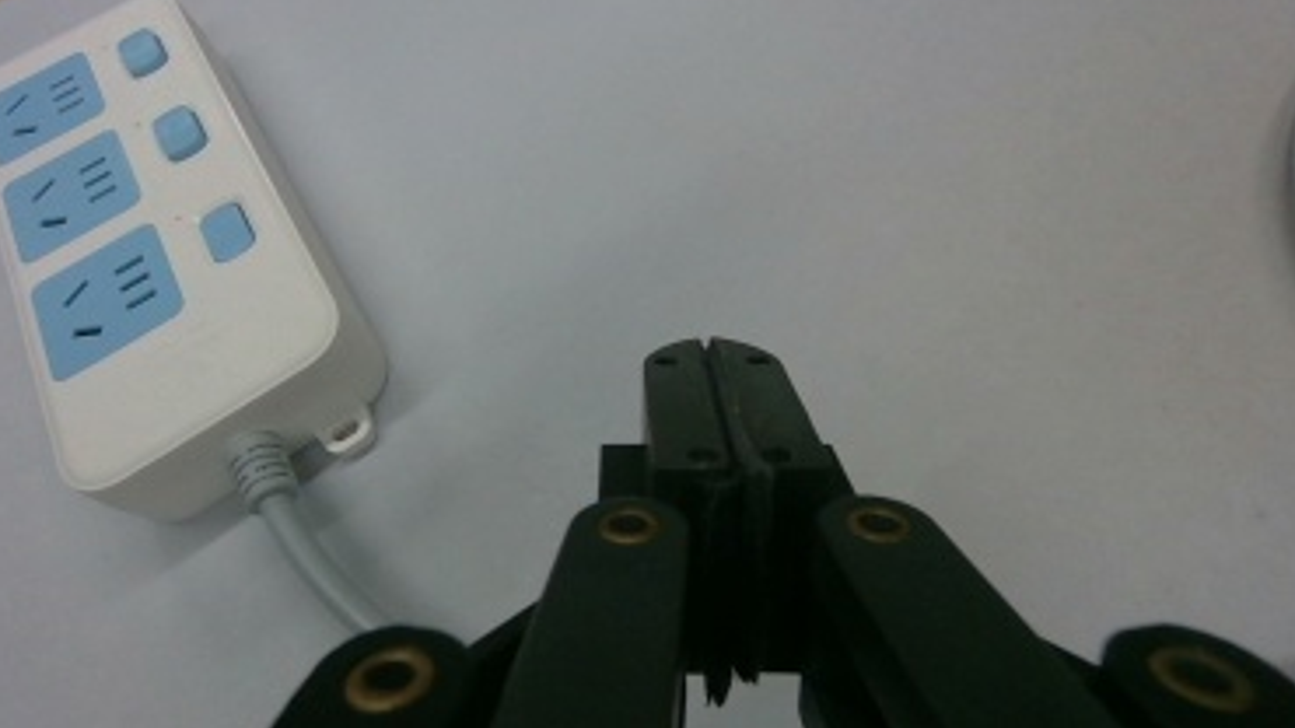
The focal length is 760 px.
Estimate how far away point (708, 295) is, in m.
0.199
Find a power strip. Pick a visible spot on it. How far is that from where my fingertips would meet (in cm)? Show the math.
Where the fingertips would meet: at (709, 401), depth ≈ 11.4 cm
Power strip: at (204, 341), depth ≈ 17.8 cm
Forward = object depth - fingertip depth = 17.8 - 11.4 = 6.4 cm
Right of the fingertips ≈ -11.3 cm
Down from the fingertips ≈ -1.0 cm
Straight-line distance = sqrt(forward^2 + right^2 + down^2) = sqrt(6.4^2 + (-11.3)^2 + (-1.0)^2) = 13.0 cm
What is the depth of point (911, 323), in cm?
18.8
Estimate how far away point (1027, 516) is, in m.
0.164
